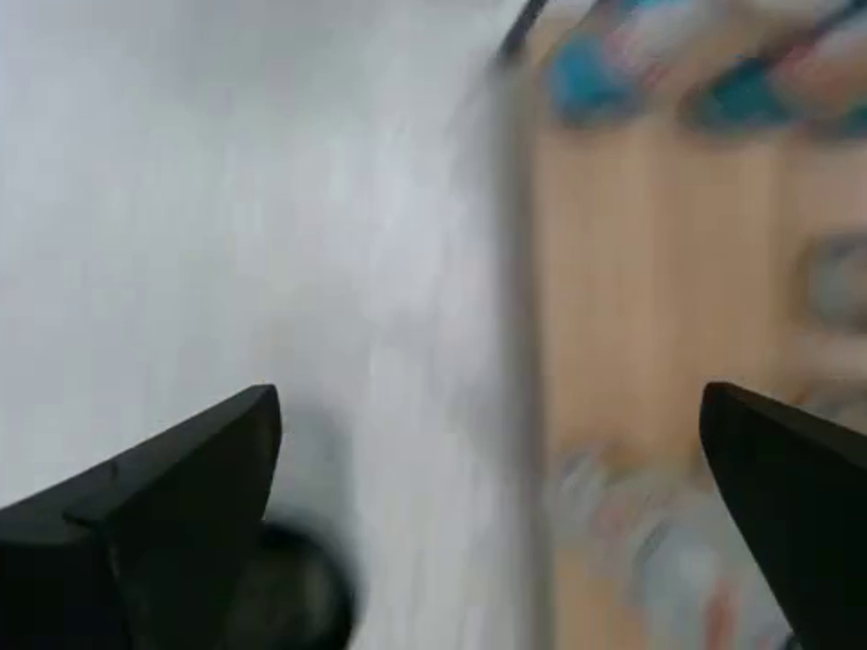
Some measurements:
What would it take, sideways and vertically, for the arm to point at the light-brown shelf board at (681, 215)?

113 millimeters right, 3 millimeters up

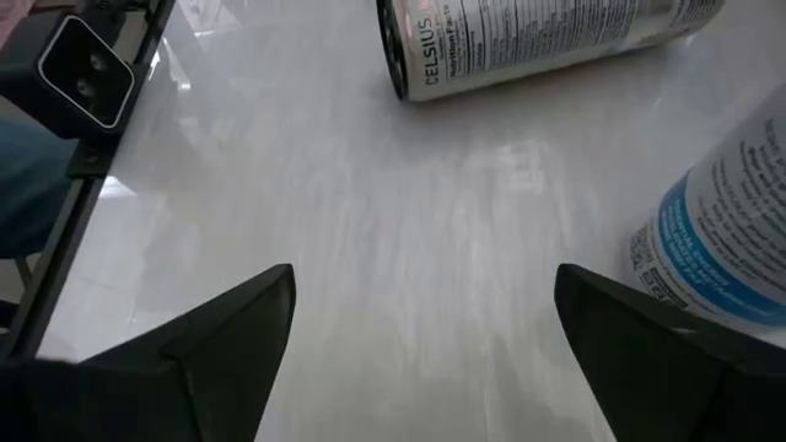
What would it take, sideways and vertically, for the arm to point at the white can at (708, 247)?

83 millimeters right, 7 millimeters up

